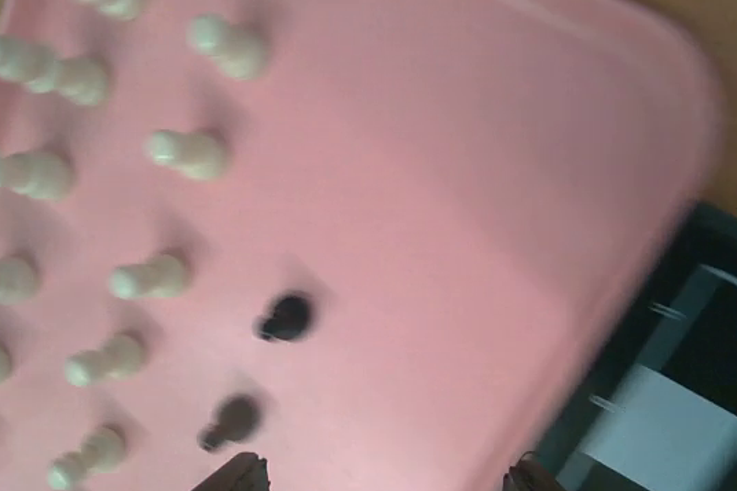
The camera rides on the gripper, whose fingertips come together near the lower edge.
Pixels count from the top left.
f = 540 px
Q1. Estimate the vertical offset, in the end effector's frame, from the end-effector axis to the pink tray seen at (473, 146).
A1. It's 4.1cm up in the gripper's frame.

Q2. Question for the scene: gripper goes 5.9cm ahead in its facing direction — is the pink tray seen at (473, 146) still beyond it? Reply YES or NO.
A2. YES

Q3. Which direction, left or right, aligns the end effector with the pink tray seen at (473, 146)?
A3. Right, that's it.

